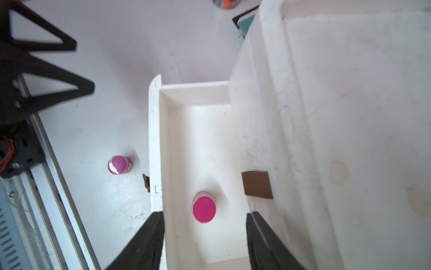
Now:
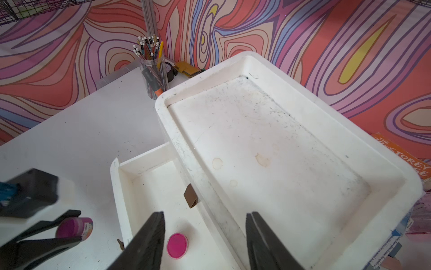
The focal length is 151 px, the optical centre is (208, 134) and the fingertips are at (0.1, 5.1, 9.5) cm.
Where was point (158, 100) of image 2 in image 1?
[270, 1]
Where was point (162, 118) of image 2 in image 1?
[269, 41]
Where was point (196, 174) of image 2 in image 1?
[307, 184]
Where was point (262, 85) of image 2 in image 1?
out of view
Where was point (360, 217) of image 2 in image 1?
out of view
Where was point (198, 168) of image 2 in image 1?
[312, 173]
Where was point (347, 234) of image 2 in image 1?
out of view
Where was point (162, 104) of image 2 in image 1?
[274, 11]
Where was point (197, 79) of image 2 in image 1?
out of view
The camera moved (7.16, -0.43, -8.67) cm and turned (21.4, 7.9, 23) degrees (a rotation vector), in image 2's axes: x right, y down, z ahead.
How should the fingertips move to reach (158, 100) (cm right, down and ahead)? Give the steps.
Match in image 1: (270, 1)
Lens distortion: small
Without the rotation = (270, 1) rotated by (-21.4, -7.9, -23) degrees = (203, 74)
Shift in x = 203 - 158 = 45 px
Pixels from centre = 203 - 208 = -5 px
Depth = (focal length · move right - pixels from centre · move ahead) / shift = (151 · 7.16 - (-5) · (-8.67)) / 45 = (1081.16 - 43.35) / 45 = 1037.81 / 45 = 23.1 cm
Right of the camera ≈ -7.6 cm
Down from the camera ≈ -4.9 cm
Offset = (right, down, depth) - fingertips = (-7.6, -4.9, 23.1) - (0.1, 5.1, 9.5) = (-7.7, -10.0, 13.6) cm
Between the fingers? no
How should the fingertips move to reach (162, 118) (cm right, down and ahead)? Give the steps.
Match in image 1: (269, 41)
Lens distortion: small
Without the rotation = (269, 41) rotated by (-21.4, -7.9, -23) degrees = (216, 98)
Shift in x = 216 - 162 = 54 px
Pixels from centre = 216 - 208 = 8 px
Depth = (focal length · move right - pixels from centre · move ahead) / shift = (151 · 7.16 - 8 · (-8.67)) / 54 = (1081.16 - (-69.36)) / 54 = 1150.52 / 54 = 21.3 cm
Right of the camera = (x - centre x) · depth / focal length = (162 - 208) · 21.3 / 151 = -6.5 cm
Down from the camera = (y - centre y) · depth / focal length = (118 - 134) · 21.3 / 151 = -2.3 cm
Offset = (right, down, depth) - fingertips = (-6.5, -2.3, 21.3) - (0.1, 5.1, 9.5) = (-6.6, -7.4, 11.8) cm
Between the fingers? no
